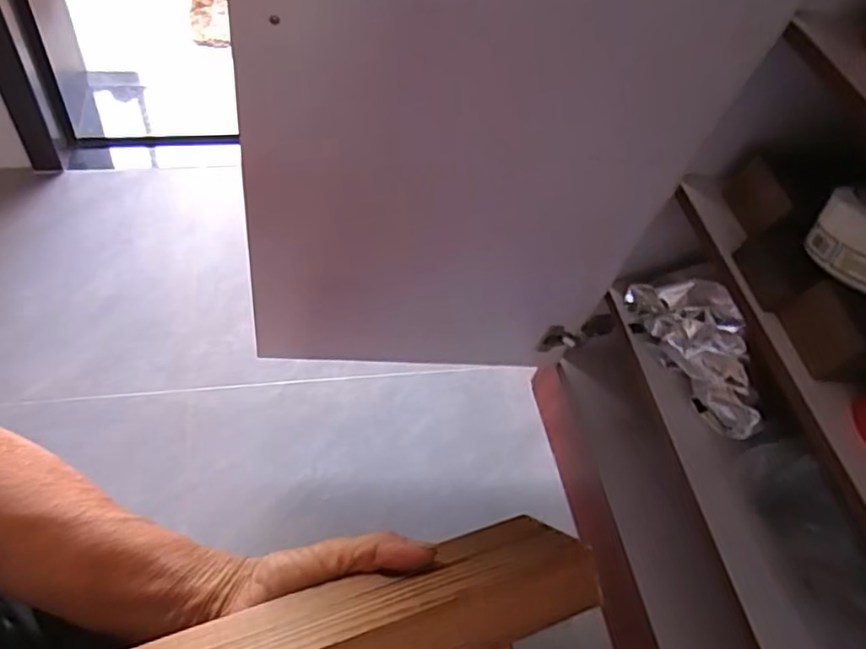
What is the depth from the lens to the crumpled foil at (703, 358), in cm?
62.3
